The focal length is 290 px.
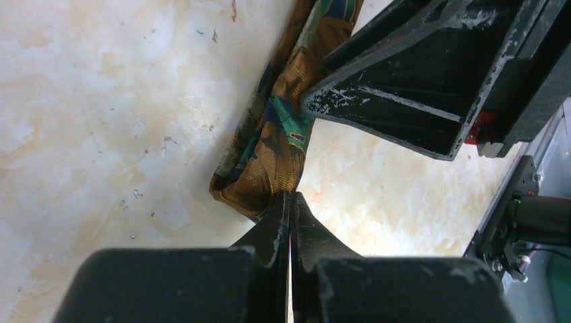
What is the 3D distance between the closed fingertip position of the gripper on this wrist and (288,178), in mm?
11

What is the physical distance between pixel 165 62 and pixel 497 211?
40.9 centimetres

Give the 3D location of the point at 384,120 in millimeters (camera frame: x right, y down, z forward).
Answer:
(48, -21, 146)

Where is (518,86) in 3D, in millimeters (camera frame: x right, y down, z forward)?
(91, -30, 114)

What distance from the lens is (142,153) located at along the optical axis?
0.429ft

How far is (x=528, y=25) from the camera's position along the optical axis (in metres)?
0.092

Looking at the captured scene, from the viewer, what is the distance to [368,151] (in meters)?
0.222

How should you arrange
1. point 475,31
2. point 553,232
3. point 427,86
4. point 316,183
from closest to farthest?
point 475,31
point 427,86
point 316,183
point 553,232

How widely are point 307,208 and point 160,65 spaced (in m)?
0.094

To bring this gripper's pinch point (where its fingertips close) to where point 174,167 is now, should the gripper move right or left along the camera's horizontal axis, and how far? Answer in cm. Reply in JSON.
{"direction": "left", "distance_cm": 5.5}

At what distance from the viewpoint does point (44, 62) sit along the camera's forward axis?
0.360 ft

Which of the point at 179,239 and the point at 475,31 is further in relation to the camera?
the point at 179,239

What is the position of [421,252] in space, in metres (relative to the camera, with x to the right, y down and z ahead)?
(0.123, 0.085, 0.270)

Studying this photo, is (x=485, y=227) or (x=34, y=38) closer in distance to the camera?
(x=34, y=38)

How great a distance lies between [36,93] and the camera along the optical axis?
109 millimetres

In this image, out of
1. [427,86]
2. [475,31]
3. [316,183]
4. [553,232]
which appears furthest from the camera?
[553,232]

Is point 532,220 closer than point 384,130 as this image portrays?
No

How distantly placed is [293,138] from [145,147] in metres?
0.070

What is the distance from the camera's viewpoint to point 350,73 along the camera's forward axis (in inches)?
5.28

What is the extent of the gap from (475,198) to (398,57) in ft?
0.941

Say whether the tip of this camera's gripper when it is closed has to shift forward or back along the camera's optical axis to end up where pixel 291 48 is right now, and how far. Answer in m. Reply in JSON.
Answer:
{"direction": "forward", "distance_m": 0.027}

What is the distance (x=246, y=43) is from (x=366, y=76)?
0.229 feet

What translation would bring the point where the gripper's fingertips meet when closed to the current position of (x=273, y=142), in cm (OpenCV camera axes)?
(-0.8, -2.8, -0.6)

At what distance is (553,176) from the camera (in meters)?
0.512

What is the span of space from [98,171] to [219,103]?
6.3 centimetres

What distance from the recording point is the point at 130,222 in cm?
12.9

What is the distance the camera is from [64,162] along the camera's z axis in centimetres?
11.4
